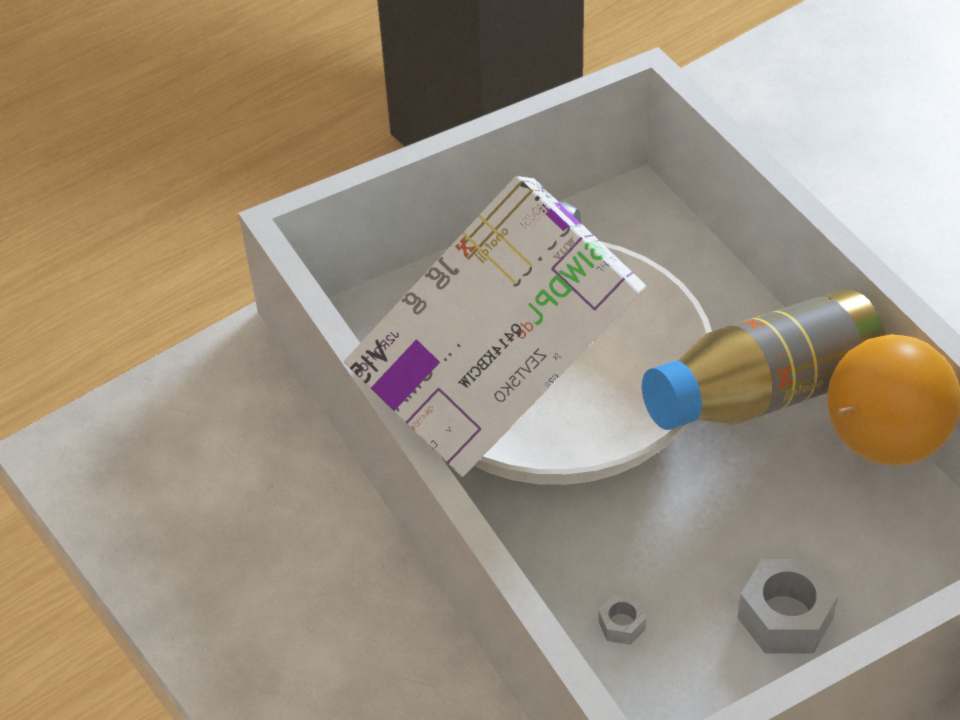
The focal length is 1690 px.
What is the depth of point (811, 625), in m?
0.758
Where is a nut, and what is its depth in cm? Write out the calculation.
Position in the image: (795, 586)
Edge pixels: (739, 606), (835, 606)
Size in the image = 835 - 739 = 96 px
True size ≈ 4.3 cm
Depth = focal length × true size / size in the image = 1690 × 4.3 / 96 = 75.7 cm
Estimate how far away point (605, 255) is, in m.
0.756
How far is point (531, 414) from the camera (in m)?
0.867
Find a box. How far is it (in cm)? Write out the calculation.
Position in the image: (494, 323)
Edge pixels: (401, 418), (584, 227)
Size in the image = √((584 - 401)² + (418 - 227)²) = 265 px
True size ≈ 11.9 cm
Depth = focal length × true size / size in the image = 1690 × 11.9 / 265 = 75.9 cm
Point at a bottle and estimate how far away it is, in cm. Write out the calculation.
Position in the image: (760, 362)
Edge pixels: (645, 404), (882, 325)
Size in the image = √((882 - 645)² + (404 - 325)²) = 250 px
True size ≈ 12.3 cm
Depth = focal length × true size / size in the image = 1690 × 12.3 / 250 = 83.1 cm
